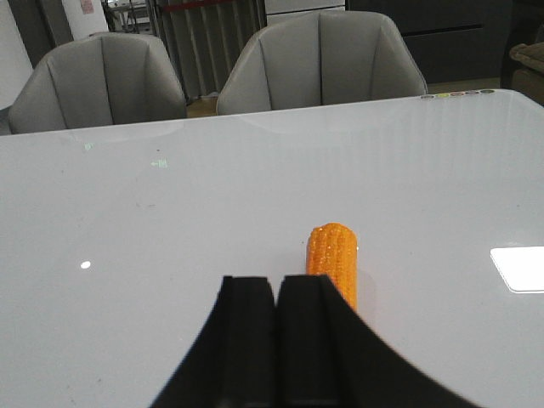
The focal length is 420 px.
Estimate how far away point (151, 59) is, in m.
1.146
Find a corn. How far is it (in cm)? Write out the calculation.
Pixel: (332, 259)
Endpoints: (306, 266), (356, 266)
Span in the image = 356 − 306 = 50 px
Physical span ≈ 4.2 cm
Depth = focal length × physical span ÷ span in the image = 420 × 4.2 ÷ 50 = 35.3 cm
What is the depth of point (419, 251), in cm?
41.0
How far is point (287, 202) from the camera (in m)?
0.530
